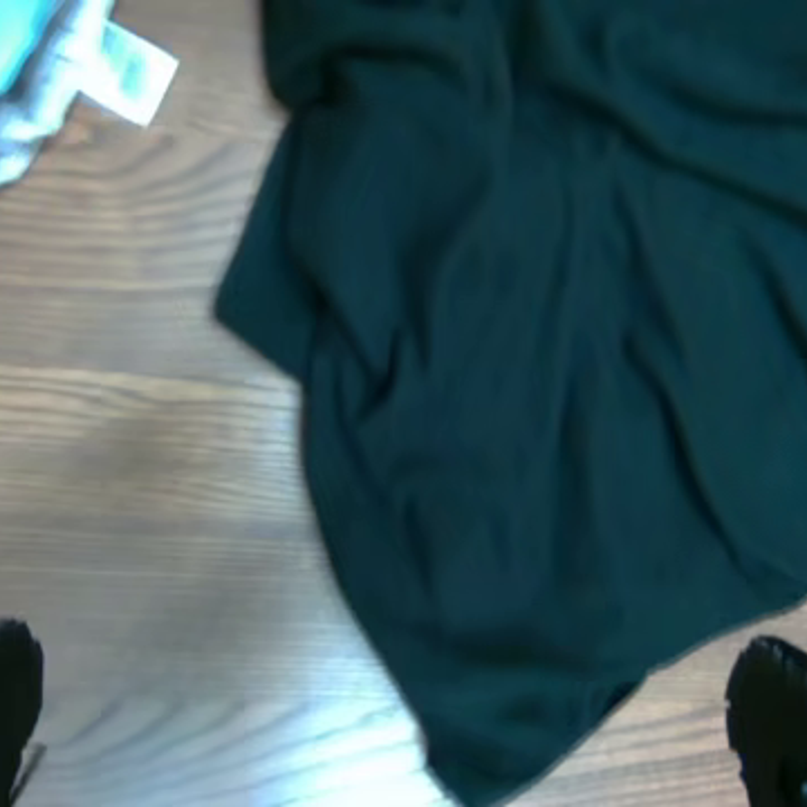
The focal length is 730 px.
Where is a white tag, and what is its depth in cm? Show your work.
Location: (131, 68)
Endpoints: (108, 109), (146, 41)
Span in pixels = sqrt((146 - 108)^2 + (109 - 41)^2) = 78 px
Actual span ≈ 3.9 cm
Distance = focal length * actual span / span in pixels = 730 * 3.9 / 78 = 36.5 cm
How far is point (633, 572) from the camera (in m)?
0.38
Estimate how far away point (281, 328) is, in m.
0.35
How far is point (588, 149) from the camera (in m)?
0.38
